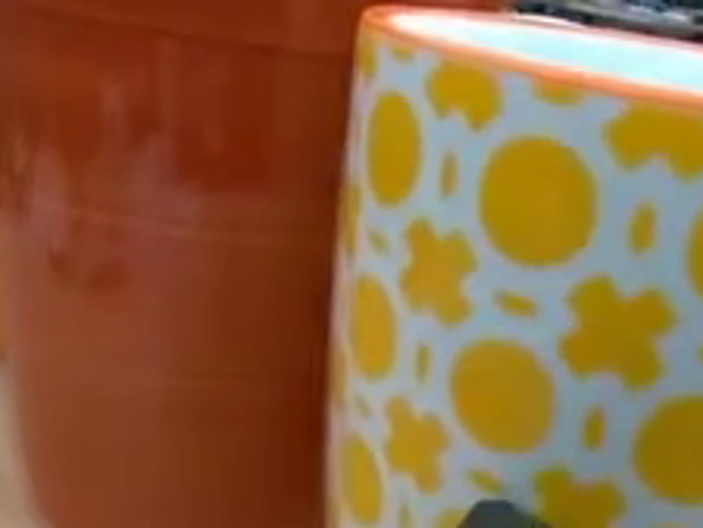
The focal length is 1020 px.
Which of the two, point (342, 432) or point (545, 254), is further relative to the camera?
point (342, 432)

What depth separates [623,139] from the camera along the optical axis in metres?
0.09

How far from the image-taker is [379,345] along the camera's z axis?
111mm

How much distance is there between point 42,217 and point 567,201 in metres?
0.10

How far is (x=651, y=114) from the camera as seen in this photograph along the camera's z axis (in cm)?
8.5

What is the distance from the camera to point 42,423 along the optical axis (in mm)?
183

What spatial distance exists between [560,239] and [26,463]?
136 millimetres

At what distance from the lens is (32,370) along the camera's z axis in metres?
0.18

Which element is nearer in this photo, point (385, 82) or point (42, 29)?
point (385, 82)

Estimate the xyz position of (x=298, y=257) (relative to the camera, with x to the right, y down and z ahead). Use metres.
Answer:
(-0.008, -0.001, 0.156)

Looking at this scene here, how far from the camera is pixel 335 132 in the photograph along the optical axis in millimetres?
150

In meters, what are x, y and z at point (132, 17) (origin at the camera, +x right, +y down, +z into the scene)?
(-0.030, -0.034, 0.146)

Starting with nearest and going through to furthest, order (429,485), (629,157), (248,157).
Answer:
1. (629,157)
2. (429,485)
3. (248,157)

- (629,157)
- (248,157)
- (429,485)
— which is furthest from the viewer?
(248,157)

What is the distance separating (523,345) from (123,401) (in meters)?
0.09

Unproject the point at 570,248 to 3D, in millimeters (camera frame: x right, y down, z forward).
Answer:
(20, -1, 91)

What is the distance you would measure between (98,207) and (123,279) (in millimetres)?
12

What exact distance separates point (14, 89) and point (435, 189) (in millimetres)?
90

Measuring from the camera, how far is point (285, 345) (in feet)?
0.53

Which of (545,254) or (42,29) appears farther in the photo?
(42,29)

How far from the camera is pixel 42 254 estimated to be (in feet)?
0.56

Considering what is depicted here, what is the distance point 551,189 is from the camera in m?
0.09
